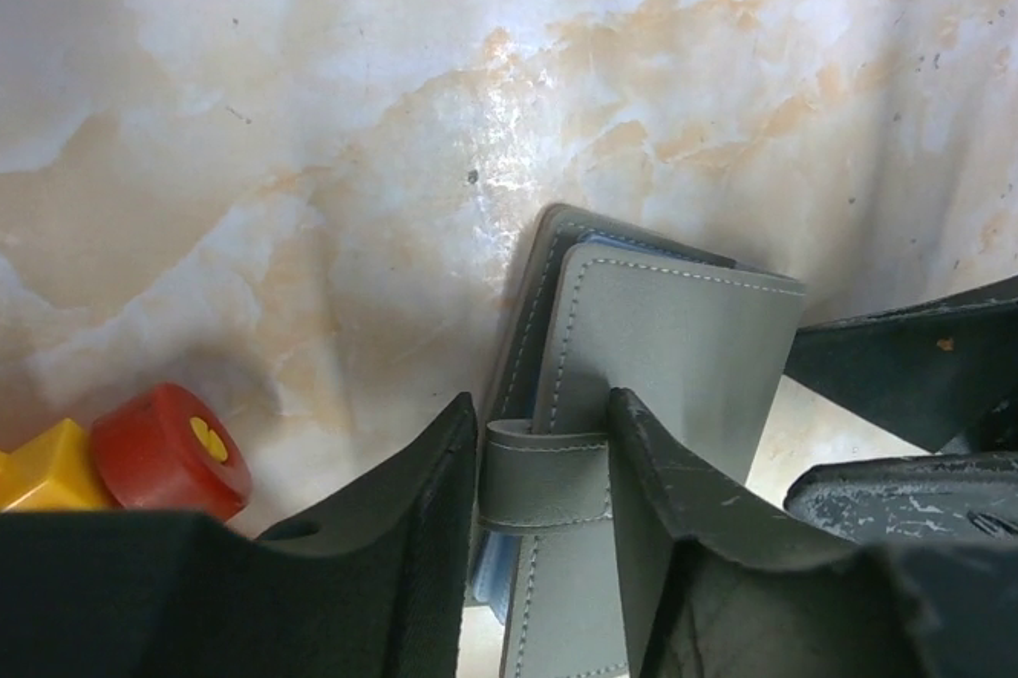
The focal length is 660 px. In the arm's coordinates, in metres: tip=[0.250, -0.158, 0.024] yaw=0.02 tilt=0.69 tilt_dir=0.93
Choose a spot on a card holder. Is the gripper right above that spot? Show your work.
Card holder: pixel (662, 320)
Where the gripper would land: (545, 405)
Offset right in the picture ~ 0.027 m
Offset up in the picture ~ 0.017 m
Picture right, in the arm's axes = (cos(yaw), sin(yaw)) = (cos(0.02), sin(0.02)) = (1.000, 0.020)
Picture up, in the arm's axes = (-sin(yaw), cos(yaw)) = (-0.020, 1.000)
Move = offset right * picture right + offset up * picture up = 0.027 * (1.000, 0.020) + 0.017 * (-0.020, 1.000) = (0.027, 0.018) m
New position = tip + move = (0.250, -0.158) + (0.027, 0.018) = (0.277, -0.140) m
Length of the move = sqrt(0.027**2 + 0.018**2) = 0.032 m
Lined up (within 0.02 m)? 0.032 >= 0.02, so no
